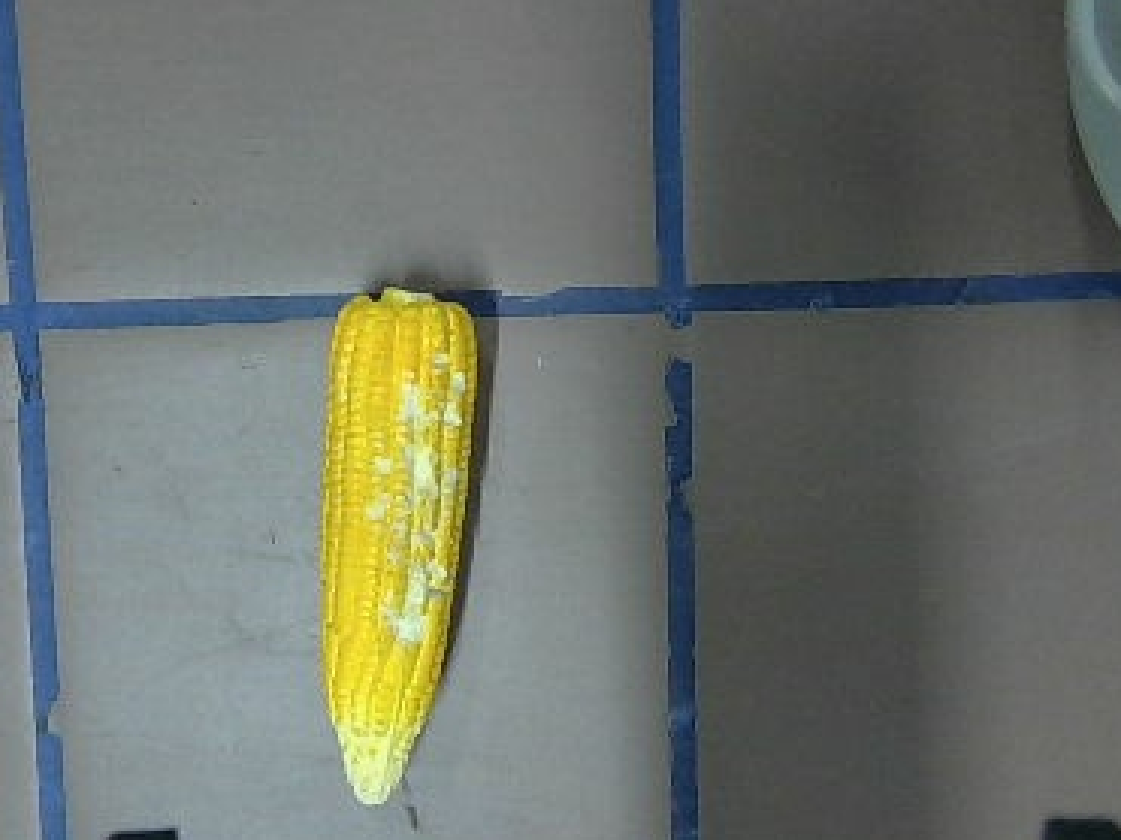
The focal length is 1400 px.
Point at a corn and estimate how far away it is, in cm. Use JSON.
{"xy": [406, 348], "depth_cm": 46.6}
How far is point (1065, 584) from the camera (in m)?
0.511
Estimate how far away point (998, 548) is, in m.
0.511
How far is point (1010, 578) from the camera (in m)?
0.512
